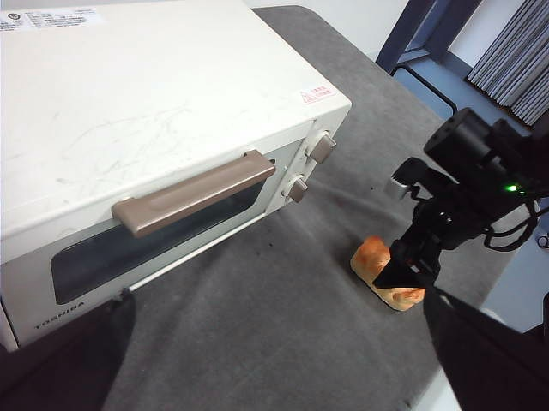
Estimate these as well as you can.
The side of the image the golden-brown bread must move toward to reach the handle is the left.
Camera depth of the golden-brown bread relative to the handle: farther.
